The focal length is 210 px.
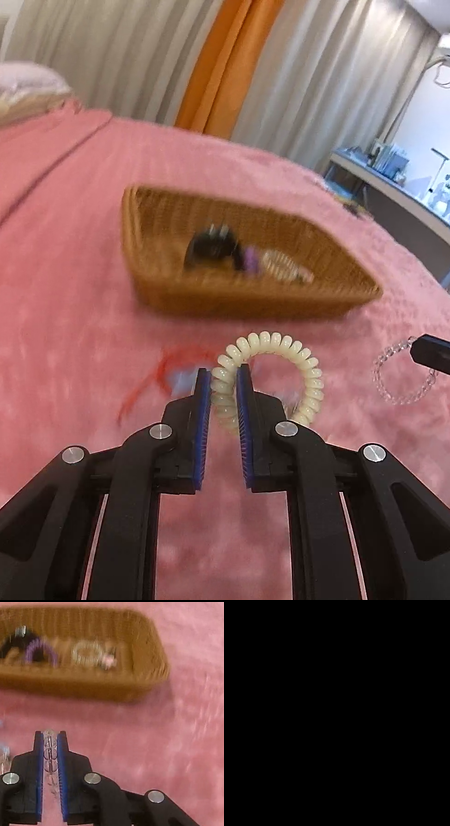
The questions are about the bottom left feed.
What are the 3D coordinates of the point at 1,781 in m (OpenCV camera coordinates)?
(-0.041, 0.028, 0.069)

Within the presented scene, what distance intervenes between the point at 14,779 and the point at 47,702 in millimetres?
191

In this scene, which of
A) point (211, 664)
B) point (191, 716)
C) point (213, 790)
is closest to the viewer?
point (213, 790)

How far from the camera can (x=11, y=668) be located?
0.20 metres

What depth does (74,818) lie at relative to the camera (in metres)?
0.07

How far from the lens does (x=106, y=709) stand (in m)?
0.26

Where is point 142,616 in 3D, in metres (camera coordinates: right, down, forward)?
(0.059, -0.158, 0.315)

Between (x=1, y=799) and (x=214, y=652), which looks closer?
(x=1, y=799)

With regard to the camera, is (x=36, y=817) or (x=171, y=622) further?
(x=171, y=622)

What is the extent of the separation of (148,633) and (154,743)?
161 millimetres

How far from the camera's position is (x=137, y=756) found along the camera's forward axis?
8.83 inches

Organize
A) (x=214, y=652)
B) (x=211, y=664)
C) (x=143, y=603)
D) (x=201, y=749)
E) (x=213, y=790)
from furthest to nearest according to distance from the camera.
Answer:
(x=143, y=603) → (x=214, y=652) → (x=211, y=664) → (x=201, y=749) → (x=213, y=790)

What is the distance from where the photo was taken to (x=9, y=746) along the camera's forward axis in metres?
0.21

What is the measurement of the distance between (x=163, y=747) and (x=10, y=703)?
20.0 cm

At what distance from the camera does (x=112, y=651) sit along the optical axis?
327 millimetres

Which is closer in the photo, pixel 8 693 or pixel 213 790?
pixel 213 790

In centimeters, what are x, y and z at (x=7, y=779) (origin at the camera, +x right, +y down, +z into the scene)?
(-3.9, 2.7, 7.1)

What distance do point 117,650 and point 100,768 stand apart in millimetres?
201

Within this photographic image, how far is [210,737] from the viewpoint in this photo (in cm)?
25.2

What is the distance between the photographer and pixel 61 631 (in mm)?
337

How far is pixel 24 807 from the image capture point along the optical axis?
63 mm

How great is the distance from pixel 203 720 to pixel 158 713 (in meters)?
0.07

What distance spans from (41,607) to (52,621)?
0.03m
